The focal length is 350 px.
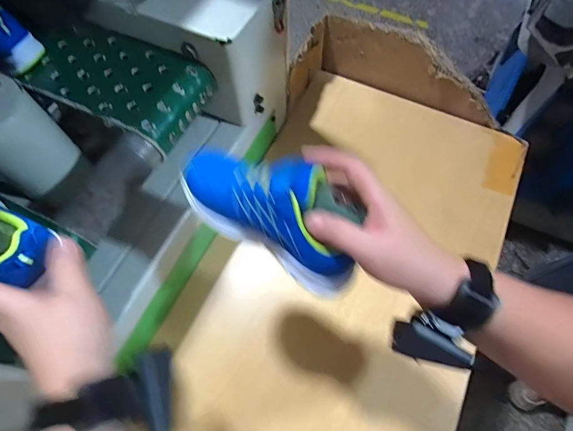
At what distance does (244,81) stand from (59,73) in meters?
0.259

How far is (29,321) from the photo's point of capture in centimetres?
25.5

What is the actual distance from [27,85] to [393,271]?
0.538m

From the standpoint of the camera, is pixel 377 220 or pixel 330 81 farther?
pixel 330 81

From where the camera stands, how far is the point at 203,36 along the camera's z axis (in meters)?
0.442

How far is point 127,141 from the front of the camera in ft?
1.418

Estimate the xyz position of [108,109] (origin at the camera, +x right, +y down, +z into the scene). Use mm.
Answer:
(-231, -138, 453)

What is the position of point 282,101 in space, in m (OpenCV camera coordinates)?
(-0.008, -0.226, 0.691)

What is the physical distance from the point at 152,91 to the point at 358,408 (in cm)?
54.4

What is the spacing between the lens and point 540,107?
1.035m

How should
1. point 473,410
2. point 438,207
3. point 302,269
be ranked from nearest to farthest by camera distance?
1. point 302,269
2. point 438,207
3. point 473,410

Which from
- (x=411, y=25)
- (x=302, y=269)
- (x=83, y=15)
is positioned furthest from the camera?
(x=411, y=25)

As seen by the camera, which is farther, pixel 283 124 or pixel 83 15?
pixel 283 124

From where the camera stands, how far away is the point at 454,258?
294mm

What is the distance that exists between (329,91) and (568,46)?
0.456 meters

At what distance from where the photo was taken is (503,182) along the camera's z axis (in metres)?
0.688

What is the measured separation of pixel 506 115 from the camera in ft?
3.932

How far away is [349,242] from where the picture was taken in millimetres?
289

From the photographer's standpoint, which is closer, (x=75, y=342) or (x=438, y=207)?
(x=75, y=342)

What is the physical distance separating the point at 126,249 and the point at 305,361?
0.336 m

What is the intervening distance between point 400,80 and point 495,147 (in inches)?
9.43

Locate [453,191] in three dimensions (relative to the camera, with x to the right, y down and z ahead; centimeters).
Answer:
(31.1, -4.5, 64.9)

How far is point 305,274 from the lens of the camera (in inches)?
13.24
